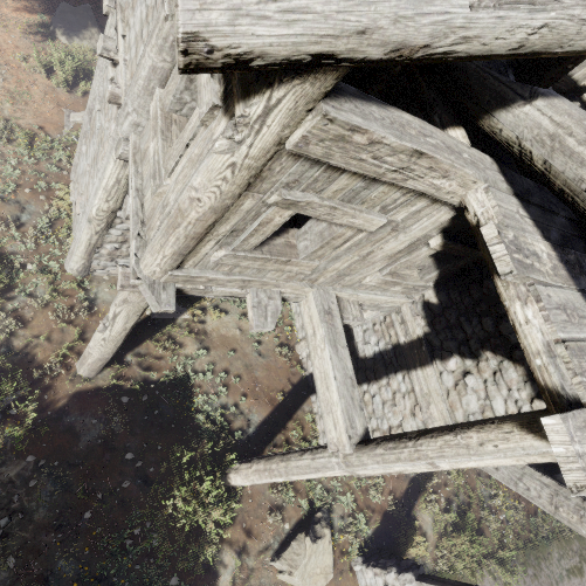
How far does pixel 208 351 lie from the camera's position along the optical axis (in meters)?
8.58

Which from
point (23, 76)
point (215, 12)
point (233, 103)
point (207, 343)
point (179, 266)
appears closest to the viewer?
point (215, 12)

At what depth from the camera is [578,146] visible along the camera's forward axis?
2994mm

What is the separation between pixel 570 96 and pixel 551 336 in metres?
9.21

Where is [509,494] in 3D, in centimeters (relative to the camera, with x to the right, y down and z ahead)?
(596, 555, 1078)

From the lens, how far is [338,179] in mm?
3312

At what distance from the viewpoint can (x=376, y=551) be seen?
8.12m

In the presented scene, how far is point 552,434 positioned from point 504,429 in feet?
2.96

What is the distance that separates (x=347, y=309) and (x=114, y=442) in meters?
4.96

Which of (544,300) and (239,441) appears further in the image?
(239,441)

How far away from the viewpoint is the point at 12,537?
5937 mm

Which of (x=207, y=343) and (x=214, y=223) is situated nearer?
(x=214, y=223)

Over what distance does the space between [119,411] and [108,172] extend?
14.6 ft

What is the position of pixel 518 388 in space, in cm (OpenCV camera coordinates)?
(319, 135, 548)

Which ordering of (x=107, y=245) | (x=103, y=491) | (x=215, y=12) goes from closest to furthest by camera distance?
1. (x=215, y=12)
2. (x=103, y=491)
3. (x=107, y=245)

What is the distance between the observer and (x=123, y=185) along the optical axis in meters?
5.83

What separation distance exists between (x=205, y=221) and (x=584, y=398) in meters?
3.42

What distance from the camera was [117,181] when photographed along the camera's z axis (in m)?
5.72

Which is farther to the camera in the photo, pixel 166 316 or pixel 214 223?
pixel 166 316

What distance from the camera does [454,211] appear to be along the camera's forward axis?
417cm

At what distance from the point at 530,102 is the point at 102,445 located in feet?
26.2

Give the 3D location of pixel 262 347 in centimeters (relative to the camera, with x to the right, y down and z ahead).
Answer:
(-76, 133, 916)

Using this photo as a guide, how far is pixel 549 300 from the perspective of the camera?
3.31 metres
